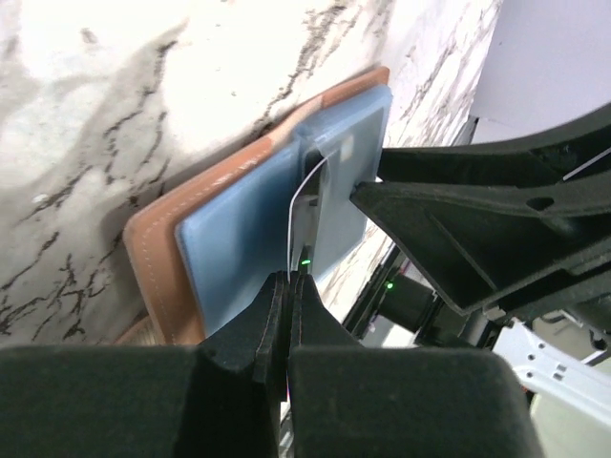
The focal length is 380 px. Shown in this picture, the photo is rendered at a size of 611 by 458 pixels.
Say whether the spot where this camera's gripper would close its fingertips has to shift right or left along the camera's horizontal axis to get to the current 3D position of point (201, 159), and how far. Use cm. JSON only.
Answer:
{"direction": "left", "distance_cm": 2.6}

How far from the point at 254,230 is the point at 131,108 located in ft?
0.190

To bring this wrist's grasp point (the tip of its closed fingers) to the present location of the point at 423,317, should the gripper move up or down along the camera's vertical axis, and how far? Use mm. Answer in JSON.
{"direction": "down", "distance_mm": 83}

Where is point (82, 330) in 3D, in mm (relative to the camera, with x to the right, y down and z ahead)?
(-63, 27, 103)

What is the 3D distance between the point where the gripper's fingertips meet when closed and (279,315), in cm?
5.2

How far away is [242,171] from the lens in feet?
0.391

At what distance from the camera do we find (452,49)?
11.97 inches

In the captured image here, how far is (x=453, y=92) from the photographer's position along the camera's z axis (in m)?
0.388

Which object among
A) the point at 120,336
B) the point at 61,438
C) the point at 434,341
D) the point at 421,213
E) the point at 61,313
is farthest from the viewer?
the point at 434,341

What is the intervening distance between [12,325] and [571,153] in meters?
0.219

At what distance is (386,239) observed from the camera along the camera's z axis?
1.356ft

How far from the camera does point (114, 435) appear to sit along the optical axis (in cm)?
2.8

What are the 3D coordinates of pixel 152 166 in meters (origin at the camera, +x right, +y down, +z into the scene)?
(-0.042, -0.018, 0.099)

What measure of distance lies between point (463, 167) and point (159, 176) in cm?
15.4

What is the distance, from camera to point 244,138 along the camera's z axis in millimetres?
127

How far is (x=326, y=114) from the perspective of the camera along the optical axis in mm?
155

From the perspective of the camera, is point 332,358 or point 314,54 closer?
point 332,358

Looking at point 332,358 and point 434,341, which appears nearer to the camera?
point 332,358

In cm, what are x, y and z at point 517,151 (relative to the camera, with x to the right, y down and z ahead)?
(10.2, -4.0, 18.2)

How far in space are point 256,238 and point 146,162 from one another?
49 millimetres

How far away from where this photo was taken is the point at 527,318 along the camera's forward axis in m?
0.176

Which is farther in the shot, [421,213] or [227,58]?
[421,213]

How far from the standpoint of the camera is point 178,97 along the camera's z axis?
3.79 inches

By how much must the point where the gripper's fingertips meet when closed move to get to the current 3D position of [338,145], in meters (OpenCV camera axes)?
(0.019, -0.055, 0.005)

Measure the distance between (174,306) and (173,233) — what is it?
27 millimetres

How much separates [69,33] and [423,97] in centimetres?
27.3

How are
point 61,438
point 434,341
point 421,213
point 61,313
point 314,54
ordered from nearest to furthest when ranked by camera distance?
1. point 61,438
2. point 61,313
3. point 314,54
4. point 421,213
5. point 434,341
